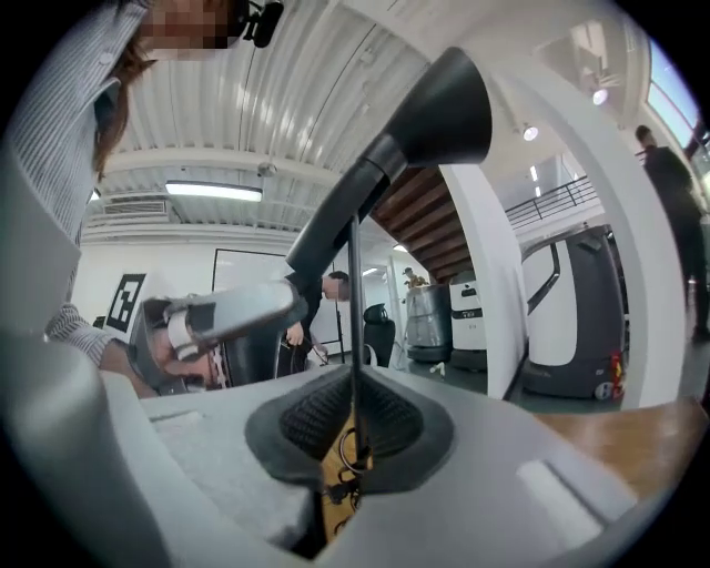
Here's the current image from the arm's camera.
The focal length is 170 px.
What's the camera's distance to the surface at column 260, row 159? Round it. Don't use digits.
one hundred forty-seven centimetres
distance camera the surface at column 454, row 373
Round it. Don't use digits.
one hundred forty-nine centimetres
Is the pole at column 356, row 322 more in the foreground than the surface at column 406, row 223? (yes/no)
yes
